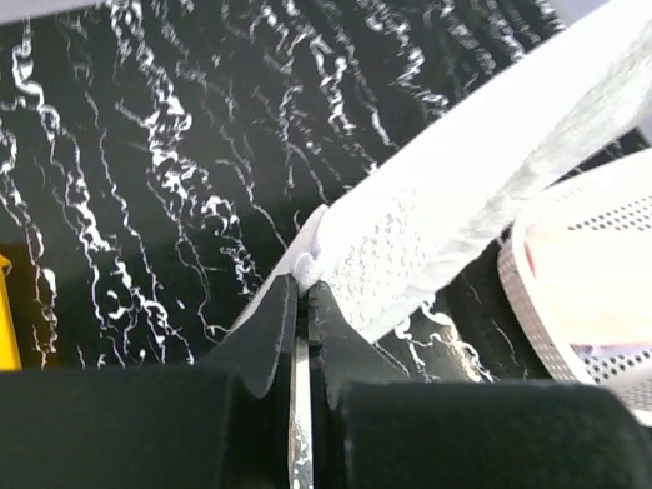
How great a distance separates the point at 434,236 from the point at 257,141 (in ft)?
1.447

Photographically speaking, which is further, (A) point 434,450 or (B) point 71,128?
(B) point 71,128

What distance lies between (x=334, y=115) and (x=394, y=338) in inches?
10.91

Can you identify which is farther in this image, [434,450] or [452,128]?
[452,128]

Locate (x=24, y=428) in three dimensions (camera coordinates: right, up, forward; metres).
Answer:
(-0.020, -0.012, 0.032)

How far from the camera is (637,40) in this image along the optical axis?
178 mm

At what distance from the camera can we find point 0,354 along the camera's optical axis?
397mm

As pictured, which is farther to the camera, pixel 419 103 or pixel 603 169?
pixel 419 103

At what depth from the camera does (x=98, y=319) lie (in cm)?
47.6

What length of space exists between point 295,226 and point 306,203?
32 mm

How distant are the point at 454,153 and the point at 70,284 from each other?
445mm

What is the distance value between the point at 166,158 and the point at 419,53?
364 millimetres

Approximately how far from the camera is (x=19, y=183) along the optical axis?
0.508 metres

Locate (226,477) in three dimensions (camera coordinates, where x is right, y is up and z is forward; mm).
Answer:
(-8, -19, 41)

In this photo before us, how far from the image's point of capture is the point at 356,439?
0.117ft

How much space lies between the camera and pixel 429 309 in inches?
21.10

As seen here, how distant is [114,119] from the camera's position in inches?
21.66

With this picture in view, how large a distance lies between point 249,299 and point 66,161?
254mm

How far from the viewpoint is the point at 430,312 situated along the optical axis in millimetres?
535

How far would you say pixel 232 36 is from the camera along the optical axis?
615 millimetres

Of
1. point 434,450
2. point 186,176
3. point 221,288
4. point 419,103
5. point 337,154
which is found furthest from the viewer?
point 419,103

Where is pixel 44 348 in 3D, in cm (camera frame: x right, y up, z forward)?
(-27.1, -10.0, 45.9)

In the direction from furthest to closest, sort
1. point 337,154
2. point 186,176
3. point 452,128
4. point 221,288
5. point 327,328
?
point 337,154
point 186,176
point 221,288
point 452,128
point 327,328
